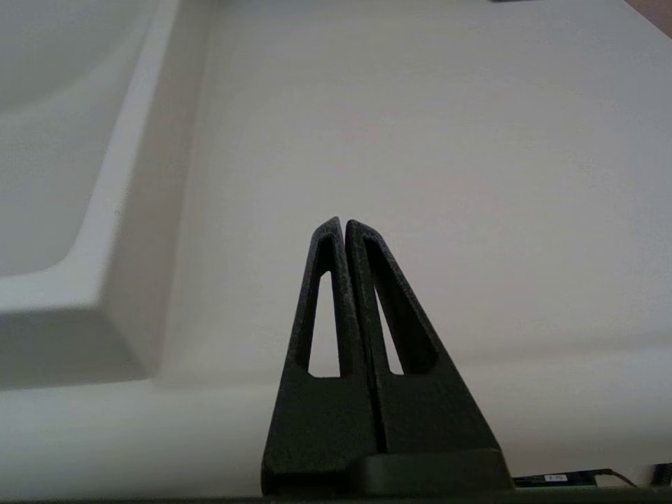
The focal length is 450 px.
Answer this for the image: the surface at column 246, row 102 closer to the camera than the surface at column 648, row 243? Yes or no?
No.
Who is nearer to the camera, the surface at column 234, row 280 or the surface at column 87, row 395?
The surface at column 87, row 395, by the look of it.
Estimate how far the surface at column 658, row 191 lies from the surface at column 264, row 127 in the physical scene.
It's about 23.7cm.
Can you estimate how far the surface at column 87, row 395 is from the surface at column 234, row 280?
~8.2cm
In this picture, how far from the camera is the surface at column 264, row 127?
About 30.0cm from the camera.
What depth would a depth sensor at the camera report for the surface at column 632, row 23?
Maybe 37.2cm.
